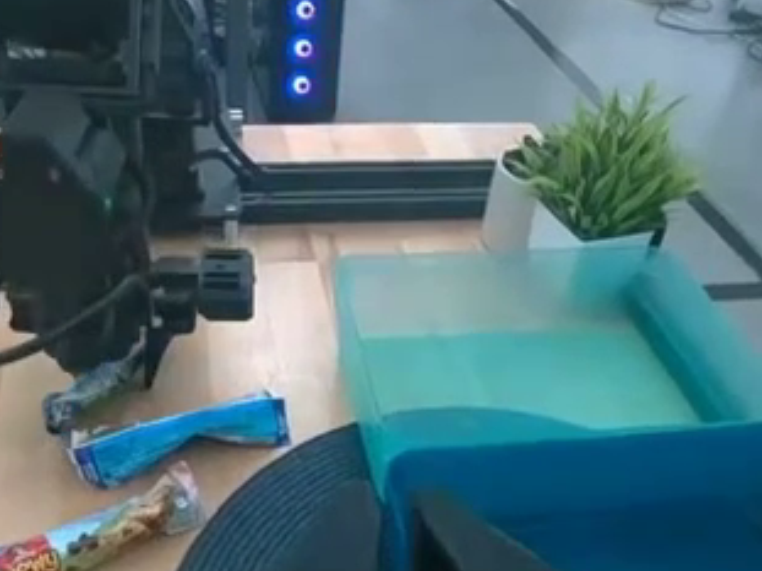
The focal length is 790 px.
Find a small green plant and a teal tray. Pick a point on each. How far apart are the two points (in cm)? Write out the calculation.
Small green plant: pixel (606, 167), depth ≈ 57.0 cm
Teal tray: pixel (586, 339), depth ≈ 62.6 cm
Difference in the image plane ≈ 12.0 cm
Depth difference = 62.6 - 57.0 = 5.6 cm
Straight-line distance = √(difference in the image plane² + depth difference²) = √(12.0² + 5.6²) = 13.2 cm
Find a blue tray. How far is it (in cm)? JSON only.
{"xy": [716, 525], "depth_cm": 49.0}
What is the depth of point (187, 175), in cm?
67.3
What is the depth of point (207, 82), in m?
0.629
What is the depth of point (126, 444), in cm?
48.0
